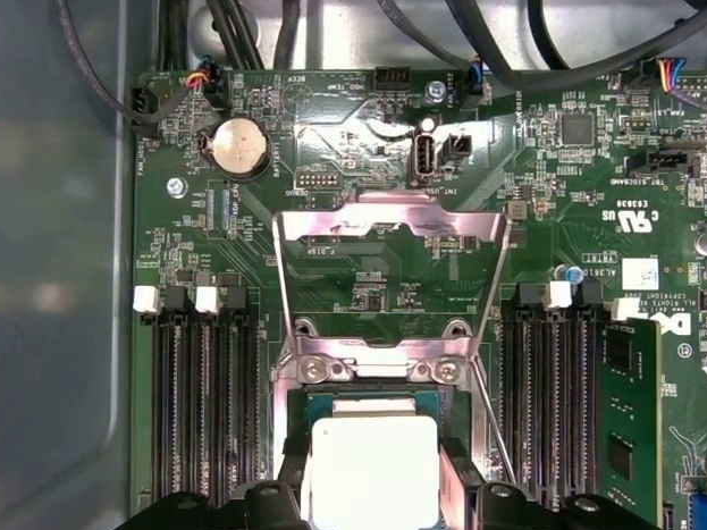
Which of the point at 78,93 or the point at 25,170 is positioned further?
the point at 78,93

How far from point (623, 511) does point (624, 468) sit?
0.049m

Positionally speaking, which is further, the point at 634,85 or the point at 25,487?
the point at 634,85

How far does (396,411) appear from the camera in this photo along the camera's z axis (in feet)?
0.499

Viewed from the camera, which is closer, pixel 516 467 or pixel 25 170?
pixel 25 170

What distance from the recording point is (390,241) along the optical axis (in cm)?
16.3

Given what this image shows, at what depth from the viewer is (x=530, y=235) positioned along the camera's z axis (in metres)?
0.163

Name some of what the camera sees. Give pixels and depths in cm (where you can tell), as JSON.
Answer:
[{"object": "load plate", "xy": [389, 217]}, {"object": "board", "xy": [192, 205], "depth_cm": 16.3}, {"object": "cpu", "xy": [373, 467], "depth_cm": 14.9}, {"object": "socket", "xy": [375, 360], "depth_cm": 15.5}]

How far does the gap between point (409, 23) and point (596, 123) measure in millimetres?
88

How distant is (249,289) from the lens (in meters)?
0.163

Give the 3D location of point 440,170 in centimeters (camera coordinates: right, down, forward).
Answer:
(3.2, -3.4, 16.4)

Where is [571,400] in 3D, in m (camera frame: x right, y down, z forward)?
(0.076, 0.047, 0.158)

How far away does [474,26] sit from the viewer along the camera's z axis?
0.123 meters

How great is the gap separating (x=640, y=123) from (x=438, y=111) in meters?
0.074

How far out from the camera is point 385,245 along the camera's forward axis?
163 millimetres

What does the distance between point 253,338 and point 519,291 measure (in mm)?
92

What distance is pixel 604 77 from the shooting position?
16.5 cm

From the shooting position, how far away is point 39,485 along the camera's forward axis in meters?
0.119
